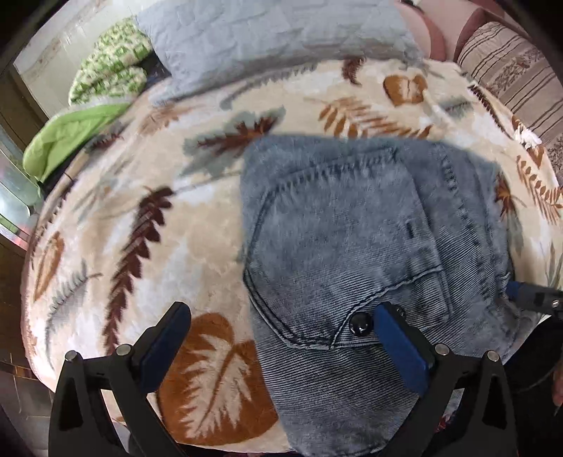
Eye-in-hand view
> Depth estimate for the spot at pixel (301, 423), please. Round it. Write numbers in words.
Ten centimetres
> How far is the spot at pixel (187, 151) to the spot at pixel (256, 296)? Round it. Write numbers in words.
Twenty-three centimetres
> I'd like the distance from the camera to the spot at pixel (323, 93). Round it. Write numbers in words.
Twenty-eight centimetres
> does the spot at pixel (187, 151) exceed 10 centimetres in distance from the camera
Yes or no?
Yes
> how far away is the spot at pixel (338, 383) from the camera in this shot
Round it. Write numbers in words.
Ten centimetres
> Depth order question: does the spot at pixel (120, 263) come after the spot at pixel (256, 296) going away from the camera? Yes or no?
Yes
